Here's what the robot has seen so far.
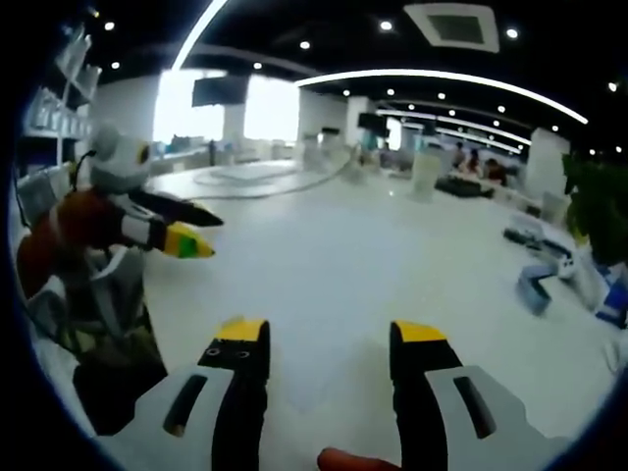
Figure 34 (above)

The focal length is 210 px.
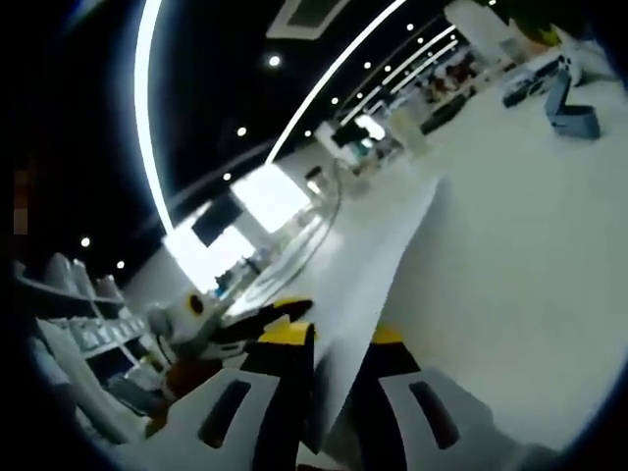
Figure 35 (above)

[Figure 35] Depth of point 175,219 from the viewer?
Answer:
3.85 meters
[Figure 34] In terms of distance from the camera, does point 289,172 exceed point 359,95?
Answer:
no
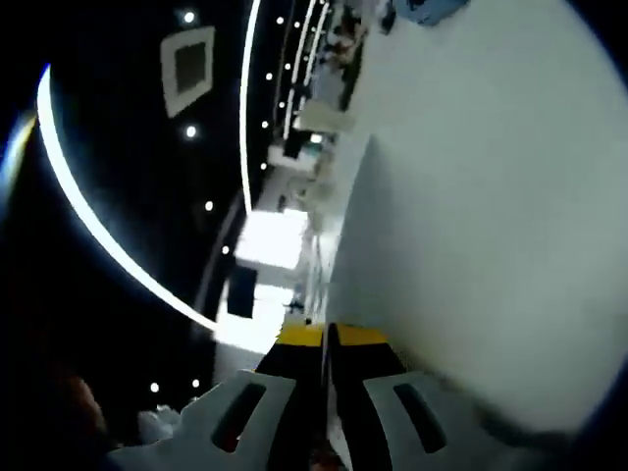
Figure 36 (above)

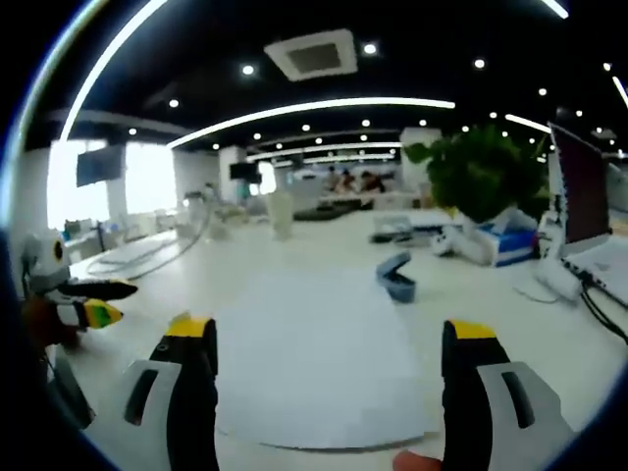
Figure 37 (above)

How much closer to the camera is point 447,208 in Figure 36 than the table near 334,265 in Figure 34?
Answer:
0.13 meters
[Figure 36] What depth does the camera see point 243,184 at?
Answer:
4.89 meters
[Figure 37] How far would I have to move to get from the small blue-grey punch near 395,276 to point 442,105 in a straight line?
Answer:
4.72 meters
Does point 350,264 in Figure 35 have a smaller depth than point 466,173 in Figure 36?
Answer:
no
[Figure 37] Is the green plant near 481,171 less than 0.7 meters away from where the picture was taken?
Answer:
yes
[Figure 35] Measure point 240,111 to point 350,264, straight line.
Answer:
3.86 meters
